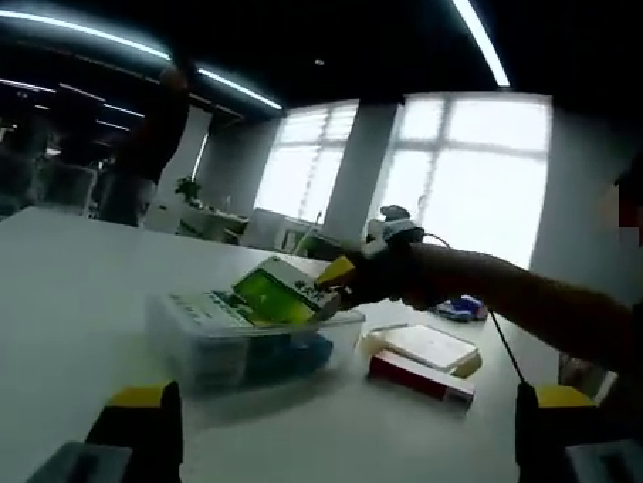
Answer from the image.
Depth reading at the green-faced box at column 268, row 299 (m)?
~0.35 m
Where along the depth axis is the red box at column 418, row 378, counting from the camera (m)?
~0.34 m
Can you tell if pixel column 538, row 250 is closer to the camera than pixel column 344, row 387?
no
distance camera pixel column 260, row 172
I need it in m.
~5.03 m
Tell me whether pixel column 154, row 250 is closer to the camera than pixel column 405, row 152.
yes
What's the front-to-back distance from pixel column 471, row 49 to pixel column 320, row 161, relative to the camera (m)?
~1.89 m
